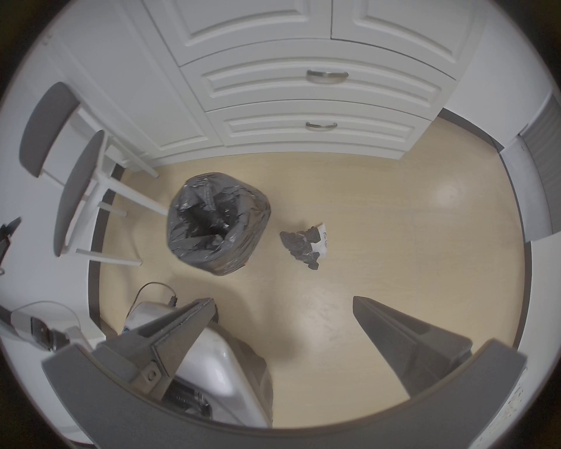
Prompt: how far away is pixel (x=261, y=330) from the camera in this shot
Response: around 46.5 cm

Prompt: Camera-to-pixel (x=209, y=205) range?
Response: around 38.7 cm

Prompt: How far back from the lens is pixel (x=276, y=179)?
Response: around 60.8 cm

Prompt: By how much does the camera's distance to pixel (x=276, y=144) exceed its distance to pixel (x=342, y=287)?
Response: around 11.1 cm

